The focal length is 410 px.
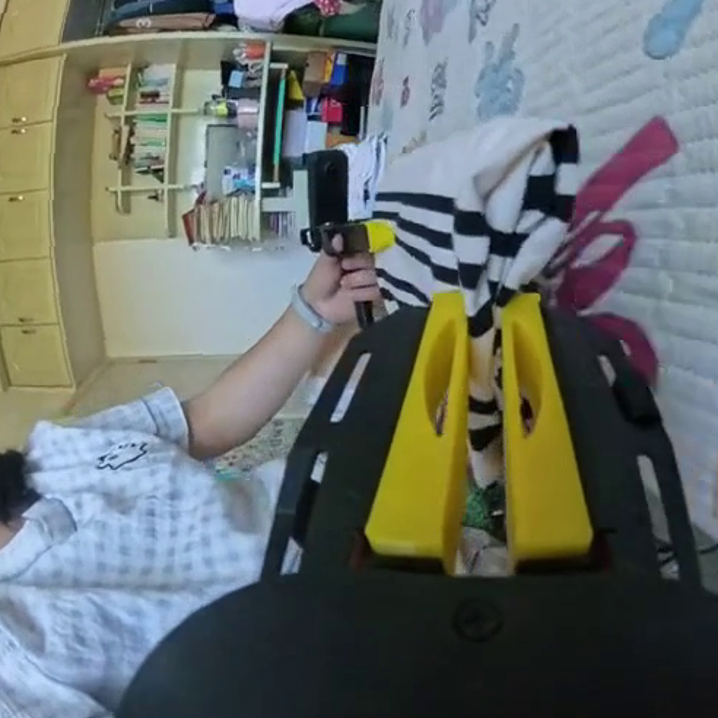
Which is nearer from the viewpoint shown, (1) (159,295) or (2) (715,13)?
(2) (715,13)

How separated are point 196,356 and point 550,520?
3.294 m

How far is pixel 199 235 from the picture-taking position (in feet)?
7.899

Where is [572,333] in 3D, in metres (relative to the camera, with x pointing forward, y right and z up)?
(0.090, 0.051, 0.006)

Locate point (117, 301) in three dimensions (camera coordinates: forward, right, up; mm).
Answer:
(2904, -1845, 368)

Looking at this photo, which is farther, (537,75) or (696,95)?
(537,75)

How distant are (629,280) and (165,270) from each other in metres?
3.132

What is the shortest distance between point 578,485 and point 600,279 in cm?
16.7

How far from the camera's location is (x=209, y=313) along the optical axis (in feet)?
9.793

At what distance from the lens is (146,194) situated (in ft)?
8.599

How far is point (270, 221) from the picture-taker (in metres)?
2.485

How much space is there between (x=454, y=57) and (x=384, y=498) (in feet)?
1.508

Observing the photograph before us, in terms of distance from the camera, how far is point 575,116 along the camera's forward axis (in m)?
0.187

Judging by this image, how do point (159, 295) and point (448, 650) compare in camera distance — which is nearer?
point (448, 650)

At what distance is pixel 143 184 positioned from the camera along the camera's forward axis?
2555mm

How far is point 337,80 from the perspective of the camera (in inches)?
81.02

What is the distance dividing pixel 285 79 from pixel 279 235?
37.54 inches

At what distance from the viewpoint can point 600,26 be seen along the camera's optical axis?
14.8cm

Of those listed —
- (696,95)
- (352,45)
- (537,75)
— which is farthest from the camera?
(352,45)

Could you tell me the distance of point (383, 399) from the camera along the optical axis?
0.088 m

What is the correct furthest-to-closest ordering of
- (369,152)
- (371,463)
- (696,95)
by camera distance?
(369,152)
(696,95)
(371,463)

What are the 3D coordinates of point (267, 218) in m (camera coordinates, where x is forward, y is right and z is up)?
(2.483, -0.597, 0.846)
